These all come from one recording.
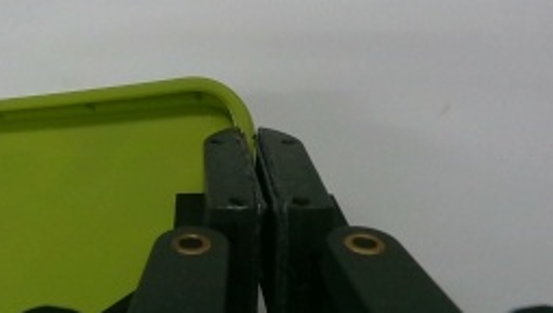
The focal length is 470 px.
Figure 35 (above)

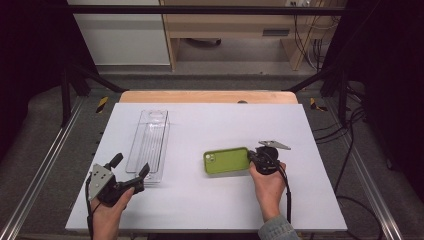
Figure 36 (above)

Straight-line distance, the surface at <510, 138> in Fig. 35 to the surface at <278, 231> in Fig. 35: 115 mm.
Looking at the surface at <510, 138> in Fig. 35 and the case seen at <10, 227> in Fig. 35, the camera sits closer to the case seen at <10, 227> in Fig. 35.
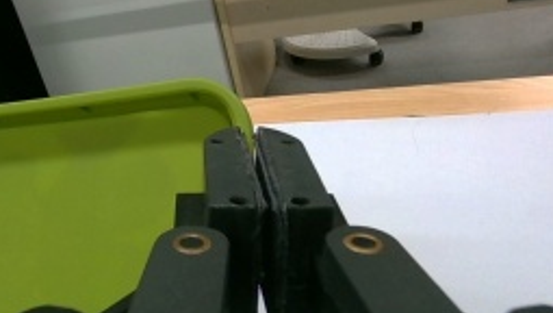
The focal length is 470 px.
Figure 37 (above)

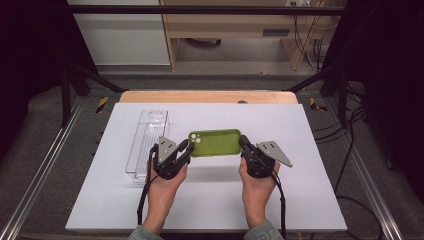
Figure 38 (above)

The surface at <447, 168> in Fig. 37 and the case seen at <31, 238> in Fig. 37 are 294 mm apart.
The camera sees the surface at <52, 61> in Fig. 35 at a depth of 204 mm.
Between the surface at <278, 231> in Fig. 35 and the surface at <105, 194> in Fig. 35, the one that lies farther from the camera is the surface at <105, 194> in Fig. 35.
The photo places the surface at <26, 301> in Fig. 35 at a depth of 111 mm.
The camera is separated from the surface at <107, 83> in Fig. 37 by 1666 mm.
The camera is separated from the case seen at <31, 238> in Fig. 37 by 123 mm.
